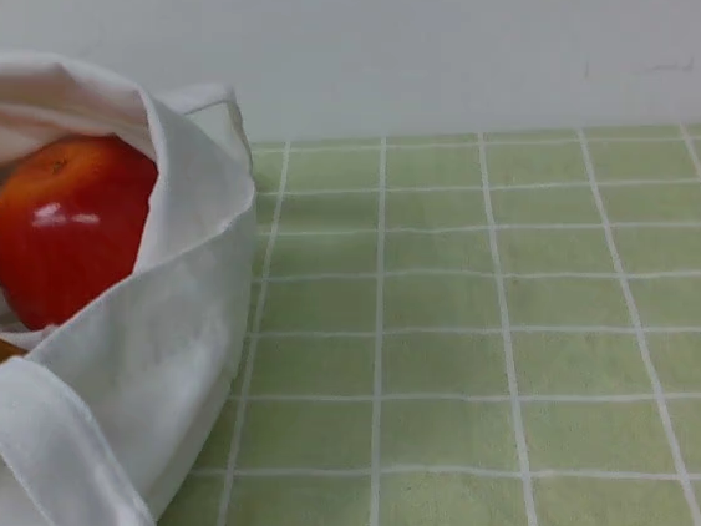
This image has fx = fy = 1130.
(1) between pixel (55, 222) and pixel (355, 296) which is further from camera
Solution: pixel (355, 296)
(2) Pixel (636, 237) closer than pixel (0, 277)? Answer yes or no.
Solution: no
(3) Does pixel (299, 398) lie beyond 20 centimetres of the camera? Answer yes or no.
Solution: yes
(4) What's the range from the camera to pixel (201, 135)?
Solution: around 34.5 centimetres
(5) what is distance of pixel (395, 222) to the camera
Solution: around 50.1 centimetres
